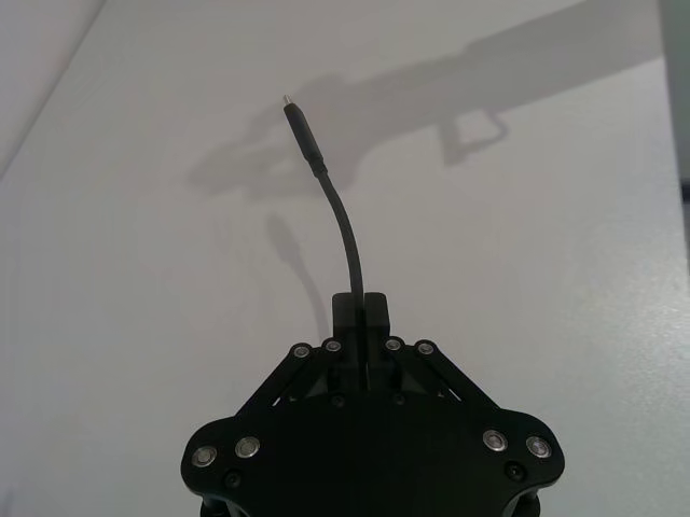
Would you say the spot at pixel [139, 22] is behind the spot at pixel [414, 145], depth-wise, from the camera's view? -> Yep.
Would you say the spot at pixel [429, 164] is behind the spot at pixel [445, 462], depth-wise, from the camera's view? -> Yep.
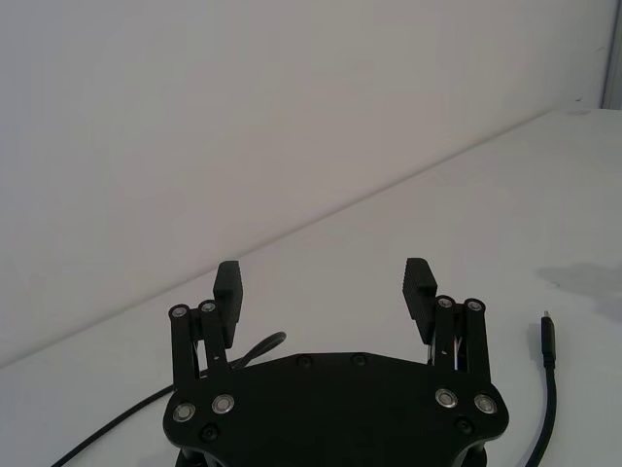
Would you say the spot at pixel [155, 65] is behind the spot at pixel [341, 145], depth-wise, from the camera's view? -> Nope.
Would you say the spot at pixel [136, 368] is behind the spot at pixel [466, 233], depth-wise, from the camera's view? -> Nope.
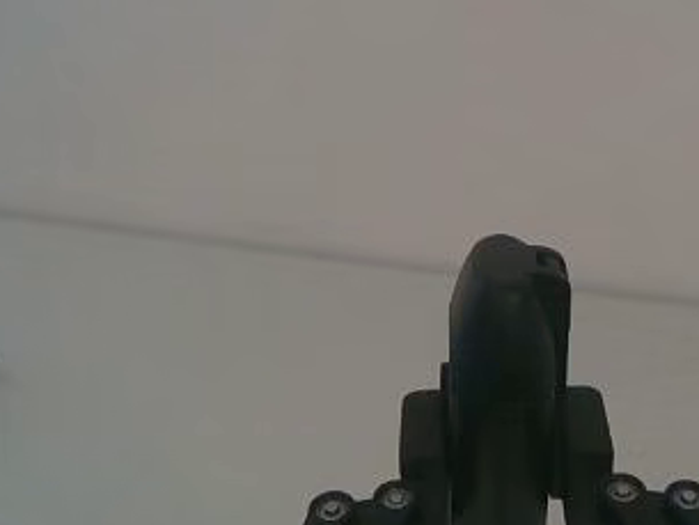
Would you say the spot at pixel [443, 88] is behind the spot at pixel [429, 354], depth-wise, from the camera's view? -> Yep.
